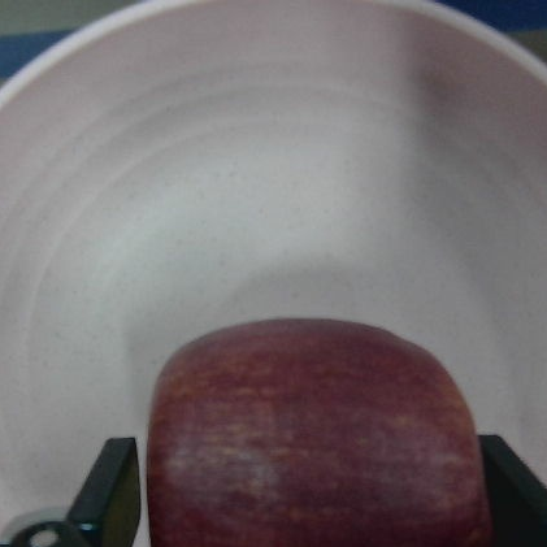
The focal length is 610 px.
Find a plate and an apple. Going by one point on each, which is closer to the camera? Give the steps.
Plate: pixel (200, 168), depth ≈ 15.7 cm
Apple: pixel (316, 483), depth ≈ 10.0 cm
Compare the depths: 10.0 < 15.7
Closer: apple
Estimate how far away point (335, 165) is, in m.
0.156
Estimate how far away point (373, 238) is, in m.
0.163
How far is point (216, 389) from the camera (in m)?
0.109
